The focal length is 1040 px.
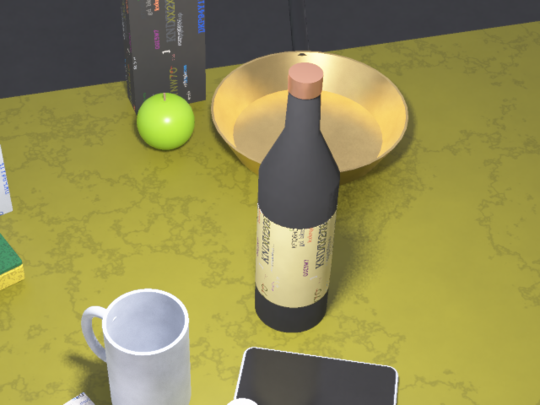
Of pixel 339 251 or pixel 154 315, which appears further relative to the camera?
pixel 339 251

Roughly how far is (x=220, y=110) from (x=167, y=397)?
436mm

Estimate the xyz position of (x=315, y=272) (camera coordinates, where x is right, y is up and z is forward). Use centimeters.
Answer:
(4.4, -6.8, 101.4)

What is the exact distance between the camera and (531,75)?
1407 millimetres

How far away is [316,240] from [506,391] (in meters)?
0.244

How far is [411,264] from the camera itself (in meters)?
1.145

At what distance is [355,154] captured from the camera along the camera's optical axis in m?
1.270

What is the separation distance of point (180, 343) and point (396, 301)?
280mm

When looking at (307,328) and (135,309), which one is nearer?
(135,309)

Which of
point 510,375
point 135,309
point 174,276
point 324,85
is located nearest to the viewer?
point 135,309

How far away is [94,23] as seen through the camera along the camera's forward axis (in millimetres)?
2830

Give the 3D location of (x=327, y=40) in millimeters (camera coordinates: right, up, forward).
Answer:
(155, 434, 2802)

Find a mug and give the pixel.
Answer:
[143,332]

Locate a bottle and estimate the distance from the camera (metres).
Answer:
(296, 213), 0.952 metres

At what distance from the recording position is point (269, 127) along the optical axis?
1303 millimetres

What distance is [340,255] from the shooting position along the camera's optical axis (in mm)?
1152

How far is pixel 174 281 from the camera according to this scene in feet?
3.662

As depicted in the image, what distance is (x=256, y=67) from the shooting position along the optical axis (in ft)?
4.388

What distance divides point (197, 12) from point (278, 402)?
1.636 feet
